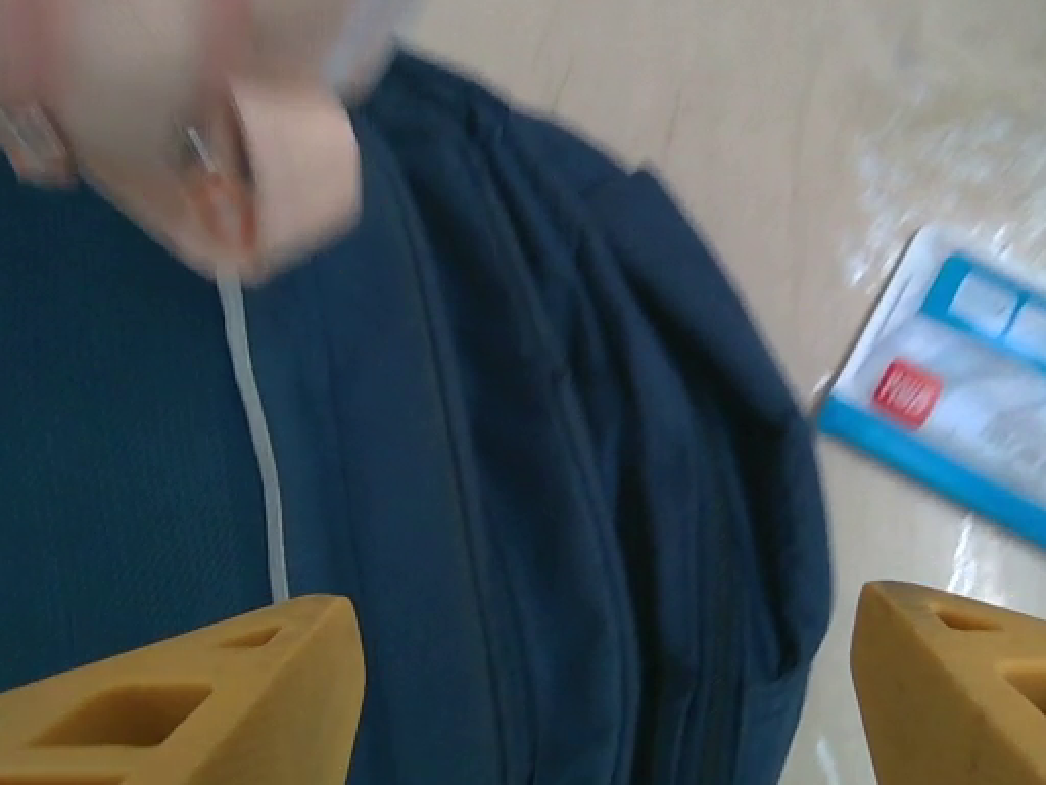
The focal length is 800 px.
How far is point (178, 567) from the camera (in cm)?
18.8
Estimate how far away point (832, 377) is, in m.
0.266
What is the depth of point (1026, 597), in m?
0.244
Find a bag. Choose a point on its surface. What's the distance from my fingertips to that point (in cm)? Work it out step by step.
Where the fingertips would meet: pixel (599, 620), depth ≈ 9.4 cm
Bag: pixel (530, 432), depth ≈ 20.2 cm
Forward = object depth - fingertip depth = 20.2 - 9.4 = 10.8 cm
Right of the fingertips ≈ -1.7 cm
Down from the fingertips ≈ -0.8 cm
Straight-line distance = √(forward² + right² + down²) = √(10.8² + (-1.7)² + (-0.8)²) = 11.0 cm
